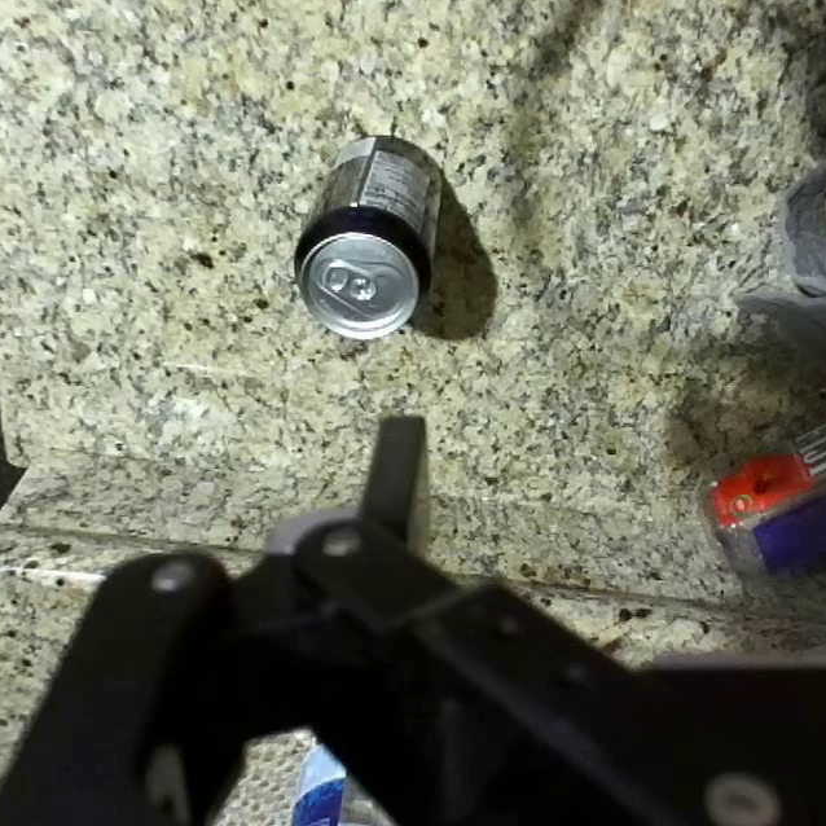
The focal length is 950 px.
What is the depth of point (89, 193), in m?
0.534
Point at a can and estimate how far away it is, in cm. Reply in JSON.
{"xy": [372, 222], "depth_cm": 42.6}
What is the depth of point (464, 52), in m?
0.496
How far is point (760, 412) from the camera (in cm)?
62.6
